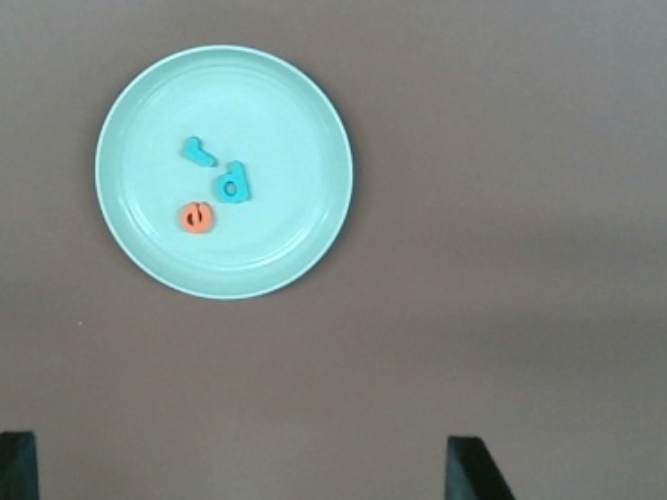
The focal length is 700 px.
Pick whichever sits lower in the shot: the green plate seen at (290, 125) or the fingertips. In the shot, the fingertips appear lower than the green plate seen at (290, 125).
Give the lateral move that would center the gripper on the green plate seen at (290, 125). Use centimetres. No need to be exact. Right: 1 centimetre.
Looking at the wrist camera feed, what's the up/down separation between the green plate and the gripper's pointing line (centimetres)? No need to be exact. Up: 7 centimetres.
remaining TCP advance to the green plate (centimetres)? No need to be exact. Approx. 39 centimetres.
